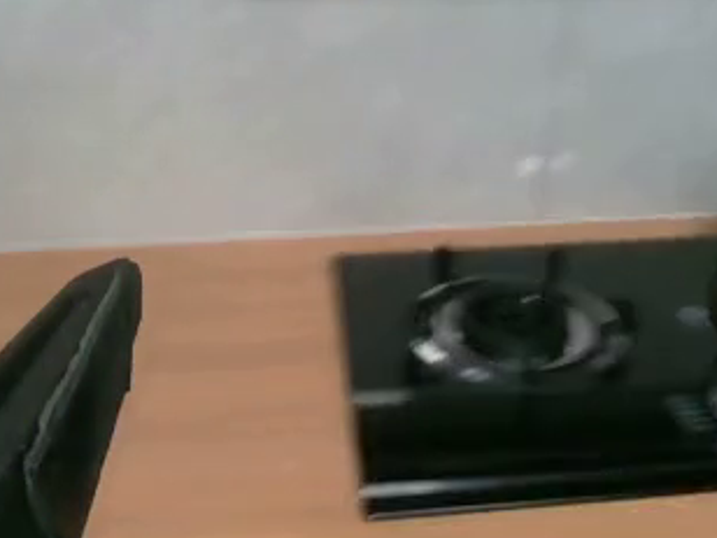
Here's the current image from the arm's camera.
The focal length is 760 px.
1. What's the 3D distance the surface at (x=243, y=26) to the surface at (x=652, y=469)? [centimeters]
My estimate is 61.8 centimeters.
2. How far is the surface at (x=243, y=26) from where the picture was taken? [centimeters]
Roughly 85.3 centimeters.
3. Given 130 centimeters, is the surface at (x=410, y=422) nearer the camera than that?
yes
